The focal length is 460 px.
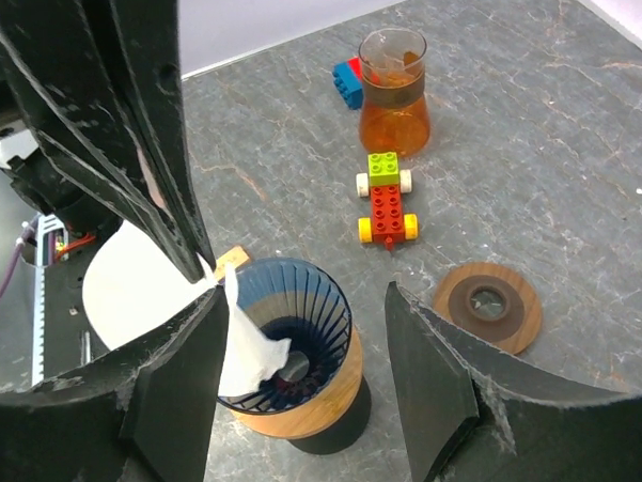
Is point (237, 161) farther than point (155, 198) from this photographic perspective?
Yes

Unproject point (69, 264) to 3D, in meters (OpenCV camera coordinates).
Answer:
(-0.307, 0.029, 0.556)

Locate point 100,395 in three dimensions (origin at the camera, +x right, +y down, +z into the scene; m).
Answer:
(-0.031, 0.022, 0.063)

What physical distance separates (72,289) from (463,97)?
54.8 cm

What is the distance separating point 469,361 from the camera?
0.280ft

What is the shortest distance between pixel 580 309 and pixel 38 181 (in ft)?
1.814

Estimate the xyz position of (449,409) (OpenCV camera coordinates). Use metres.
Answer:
(0.023, 0.030, 0.083)

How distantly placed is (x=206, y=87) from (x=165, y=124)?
0.606 m

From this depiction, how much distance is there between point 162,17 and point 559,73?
0.622 metres

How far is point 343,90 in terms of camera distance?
2.080ft

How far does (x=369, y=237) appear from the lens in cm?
50.1

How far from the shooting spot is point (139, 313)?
189 mm

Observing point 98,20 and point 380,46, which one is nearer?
point 98,20

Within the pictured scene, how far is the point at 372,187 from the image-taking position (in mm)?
522

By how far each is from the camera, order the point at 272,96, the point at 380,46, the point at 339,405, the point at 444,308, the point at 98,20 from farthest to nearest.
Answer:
the point at 272,96 > the point at 380,46 > the point at 444,308 > the point at 339,405 > the point at 98,20

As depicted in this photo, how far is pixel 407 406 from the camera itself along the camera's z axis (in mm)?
117

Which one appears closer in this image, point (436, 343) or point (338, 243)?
point (436, 343)

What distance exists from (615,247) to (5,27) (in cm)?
52.5

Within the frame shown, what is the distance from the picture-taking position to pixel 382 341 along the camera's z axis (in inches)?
17.90

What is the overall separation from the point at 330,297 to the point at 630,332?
0.318m

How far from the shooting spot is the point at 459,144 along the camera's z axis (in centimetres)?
57.3

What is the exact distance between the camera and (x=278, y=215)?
55.7 cm

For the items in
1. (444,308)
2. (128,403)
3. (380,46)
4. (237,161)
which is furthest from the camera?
(237,161)
